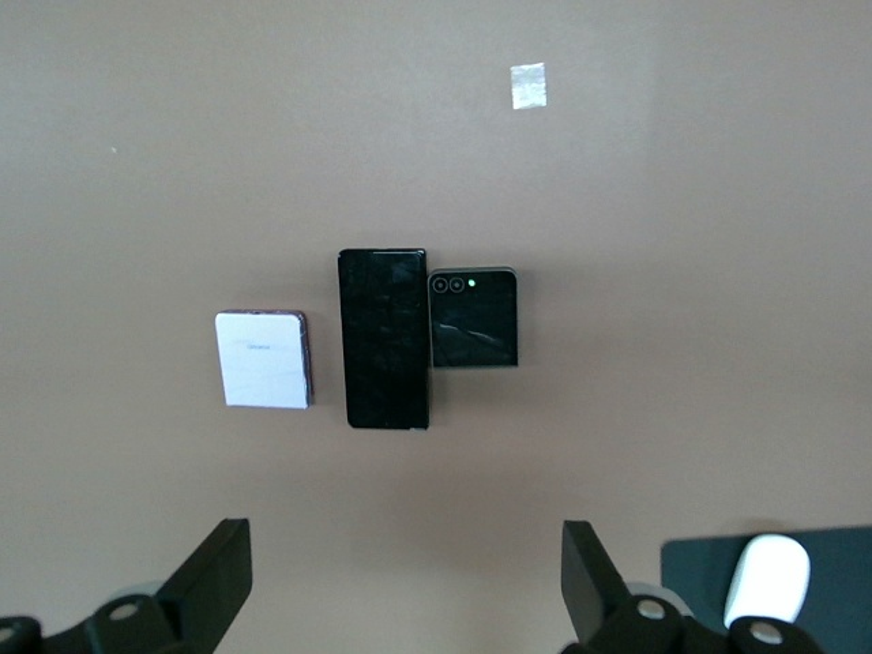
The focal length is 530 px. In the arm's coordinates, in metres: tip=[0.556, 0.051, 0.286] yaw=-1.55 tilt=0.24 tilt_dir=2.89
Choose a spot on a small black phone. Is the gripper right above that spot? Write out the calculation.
Small black phone: at (383, 282)
Going straight down, the gripper lands at: (448, 302)
Gap right in the picture ≈ -0.054 m
Gap up in the picture ≈ 0.017 m
Picture right, in the arm's axes = (cos(yaw), sin(yaw)) = (cos(-1.55), sin(-1.55)) = (0.021, -1.000)
Picture up, in the arm's axes = (-sin(yaw), cos(yaw)) = (1.000, 0.021)
Move = gap right × picture right + gap up × picture up = -0.054 × (0.021, -1.000) + 0.017 × (1.000, 0.021) = (0.016, 0.054) m
New position = tip + move = (0.556, 0.051) + (0.016, 0.054) = (0.572, 0.105) m
Distance to move = √(0.016² + 0.054²) = 0.056 m
Lined up (within 0.02 m)? 0.056 ≥ 0.02, so no
